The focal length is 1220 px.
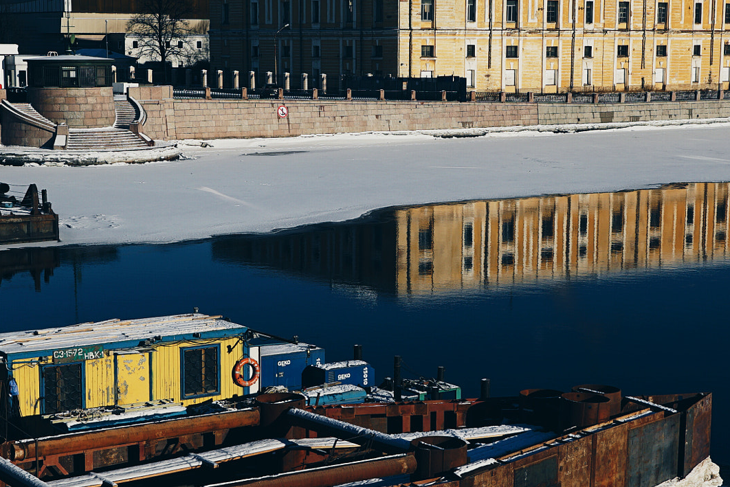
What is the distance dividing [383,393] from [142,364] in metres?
5.86

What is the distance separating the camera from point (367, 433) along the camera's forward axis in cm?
2113

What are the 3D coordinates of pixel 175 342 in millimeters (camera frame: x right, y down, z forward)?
(-3772, 1974, 24225)

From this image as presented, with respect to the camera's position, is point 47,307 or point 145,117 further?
point 145,117

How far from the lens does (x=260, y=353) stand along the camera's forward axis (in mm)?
27238

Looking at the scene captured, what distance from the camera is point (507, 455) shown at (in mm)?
21125

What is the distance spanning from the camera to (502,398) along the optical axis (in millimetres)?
25912

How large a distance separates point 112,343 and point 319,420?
457cm

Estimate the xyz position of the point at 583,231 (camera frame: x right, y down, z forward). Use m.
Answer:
(9.91, -0.55, 55.40)

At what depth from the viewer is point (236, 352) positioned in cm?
2463

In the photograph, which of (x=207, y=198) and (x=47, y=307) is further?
(x=207, y=198)

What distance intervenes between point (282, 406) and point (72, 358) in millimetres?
4246

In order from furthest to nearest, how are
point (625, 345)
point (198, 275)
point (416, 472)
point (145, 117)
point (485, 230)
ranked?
1. point (145, 117)
2. point (485, 230)
3. point (198, 275)
4. point (625, 345)
5. point (416, 472)

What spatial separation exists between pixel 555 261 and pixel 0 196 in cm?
2519

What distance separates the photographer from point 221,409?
22.7 m

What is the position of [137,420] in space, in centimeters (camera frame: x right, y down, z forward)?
(-425, 332, 2267)

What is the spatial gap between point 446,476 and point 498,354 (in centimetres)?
1431

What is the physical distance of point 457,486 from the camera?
19.2 meters

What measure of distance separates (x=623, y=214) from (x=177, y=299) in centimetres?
2740

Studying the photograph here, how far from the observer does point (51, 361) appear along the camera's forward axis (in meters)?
23.1

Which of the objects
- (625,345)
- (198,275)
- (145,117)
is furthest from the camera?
(145,117)

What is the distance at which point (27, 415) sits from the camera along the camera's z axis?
2298 centimetres

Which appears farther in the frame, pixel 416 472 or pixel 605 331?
pixel 605 331
